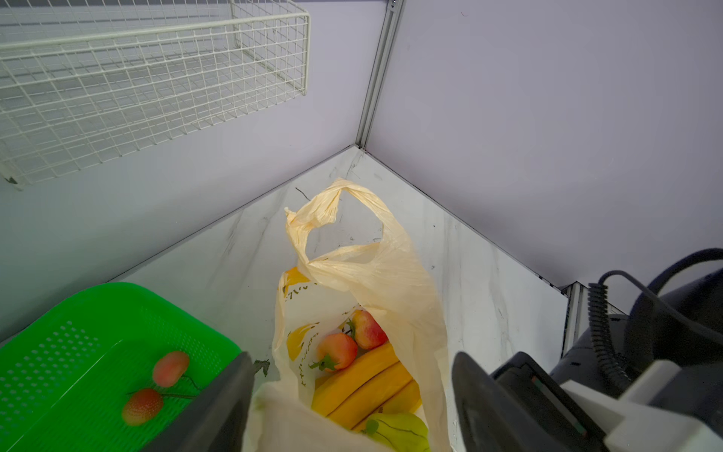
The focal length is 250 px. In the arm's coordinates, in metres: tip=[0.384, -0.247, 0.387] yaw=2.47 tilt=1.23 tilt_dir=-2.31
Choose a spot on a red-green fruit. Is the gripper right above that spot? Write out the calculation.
Red-green fruit: at (144, 405)
Going straight down, the gripper lands at: (306, 450)
Gap right in the image ~ -0.209 m
Gap up in the image ~ 0.038 m
Image right, in the arm's axes = (cos(yaw), sin(yaw)) = (cos(2.47), sin(2.47)) = (-0.783, 0.622)
Image up, in the arm's axes = (-sin(yaw), cos(yaw)) = (-0.622, -0.783)
Move = gap right * image right + gap up * image up = -0.209 * (-0.783, 0.622) + 0.038 * (-0.622, -0.783) = (0.140, -0.160) m
Goal = tip + move = (0.384, -0.247) + (0.140, -0.160) = (0.524, -0.407) m
Length of the move = sqrt(0.140**2 + (-0.160)**2) = 0.213 m
Lined up (within 0.02 m)? 0.213 >= 0.02, so no
